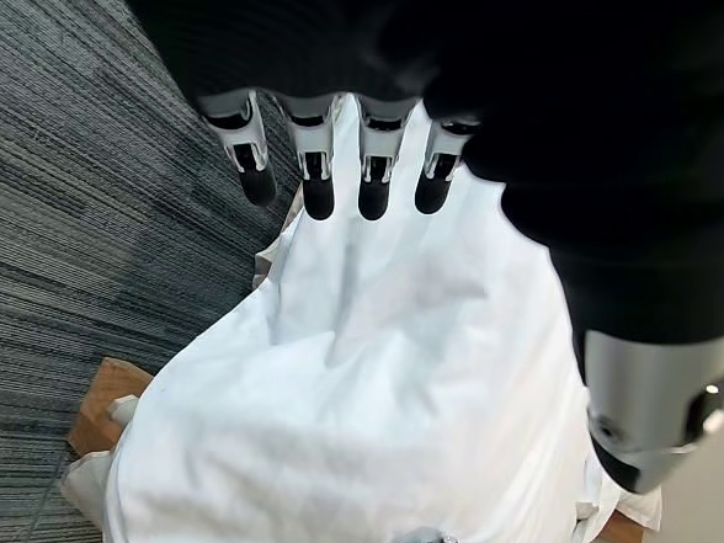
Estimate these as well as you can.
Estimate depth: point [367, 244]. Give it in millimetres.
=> 391 millimetres
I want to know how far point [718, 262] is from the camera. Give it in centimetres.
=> 6.0 centimetres
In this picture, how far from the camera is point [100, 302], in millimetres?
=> 603 millimetres
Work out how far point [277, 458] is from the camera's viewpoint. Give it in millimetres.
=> 310 millimetres
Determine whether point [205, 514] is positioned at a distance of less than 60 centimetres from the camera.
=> Yep
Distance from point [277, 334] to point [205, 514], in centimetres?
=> 16.0 centimetres
